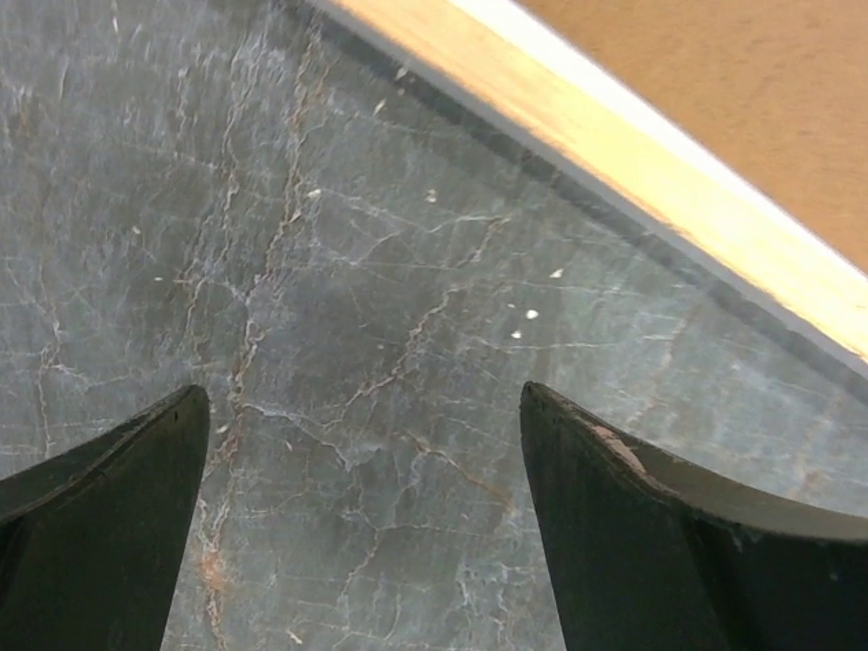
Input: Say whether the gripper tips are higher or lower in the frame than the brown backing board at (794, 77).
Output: The gripper tips are lower in the frame.
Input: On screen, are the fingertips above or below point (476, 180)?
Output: The fingertips appear below point (476, 180) in the shot.
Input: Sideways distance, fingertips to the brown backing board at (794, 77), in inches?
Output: 4.5 inches to the right, more or less.
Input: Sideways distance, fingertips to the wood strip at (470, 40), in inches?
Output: 1.1 inches to the right, more or less.
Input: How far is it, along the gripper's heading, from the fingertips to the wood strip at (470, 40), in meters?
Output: About 0.070 meters, forward only.
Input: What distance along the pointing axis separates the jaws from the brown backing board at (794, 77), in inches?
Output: 2.6 inches forward.
